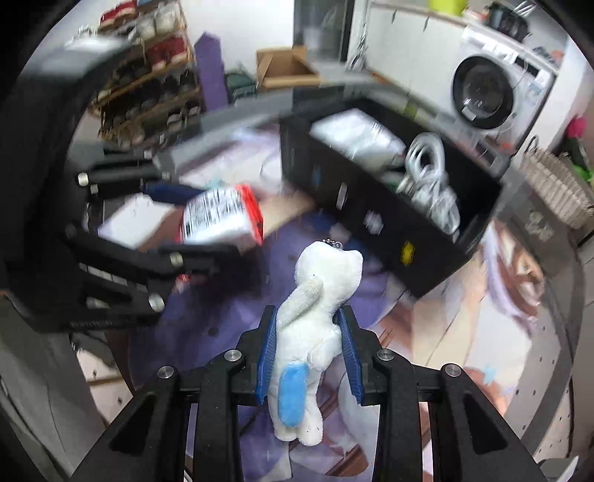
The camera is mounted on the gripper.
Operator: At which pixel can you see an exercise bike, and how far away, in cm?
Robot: I can't find the exercise bike in this picture.
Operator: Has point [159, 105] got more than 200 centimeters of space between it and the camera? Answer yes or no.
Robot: No
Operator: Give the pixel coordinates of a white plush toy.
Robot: [315, 326]
